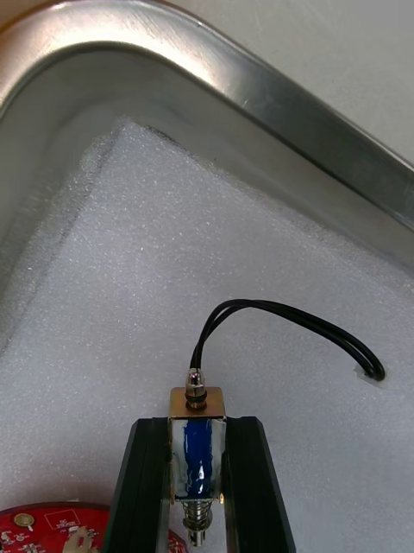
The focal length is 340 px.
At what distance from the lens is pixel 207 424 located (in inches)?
3.60

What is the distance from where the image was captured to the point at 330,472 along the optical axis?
12.4cm

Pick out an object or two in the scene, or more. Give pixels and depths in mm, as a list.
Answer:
- red circuit board (52,529): 107 mm
- metal tray (259,95): 72 mm

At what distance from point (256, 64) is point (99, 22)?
1.33 inches

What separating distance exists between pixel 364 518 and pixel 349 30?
0.168 metres

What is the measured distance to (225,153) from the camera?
3.73 inches

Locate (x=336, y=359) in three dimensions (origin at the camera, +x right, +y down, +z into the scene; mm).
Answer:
(47, 31, 115)

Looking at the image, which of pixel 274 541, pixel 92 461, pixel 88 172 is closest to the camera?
pixel 274 541

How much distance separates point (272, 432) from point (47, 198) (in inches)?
4.25

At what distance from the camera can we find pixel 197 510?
3.67 inches

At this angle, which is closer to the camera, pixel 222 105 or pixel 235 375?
pixel 222 105

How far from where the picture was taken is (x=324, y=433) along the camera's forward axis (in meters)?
0.121

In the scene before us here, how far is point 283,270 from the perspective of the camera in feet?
0.355

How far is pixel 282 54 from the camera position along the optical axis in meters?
0.098

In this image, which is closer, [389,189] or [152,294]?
[389,189]

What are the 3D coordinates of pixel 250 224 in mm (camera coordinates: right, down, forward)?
(16, -14, 105)

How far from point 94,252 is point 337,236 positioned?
0.249 feet

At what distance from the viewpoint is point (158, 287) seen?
0.355ft
